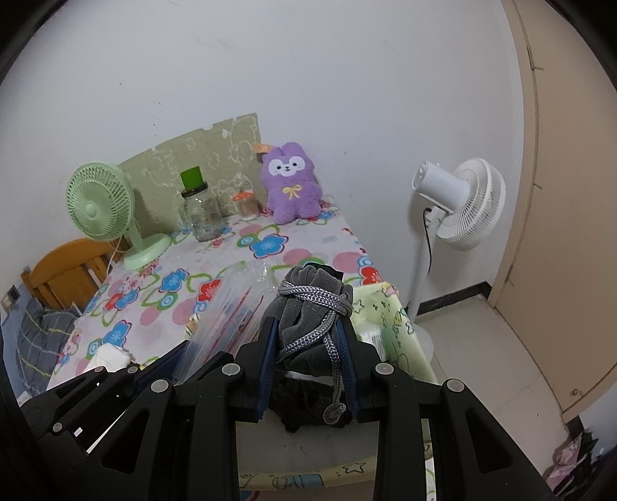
[request] Where the purple plush toy near (294, 194) is the reference, is the green lid near (191, 176) right or left of it in the photo?
[reply] left
[request] The purple plush toy near (294, 194) is the target. Which way does the white fan near (467, 197) have to move in the image to reach it, right or left?
[reply] left
[request] Does the purple plush toy near (294, 194) span less than 5.3 cm in width? Reply YES or NO.
[reply] NO.
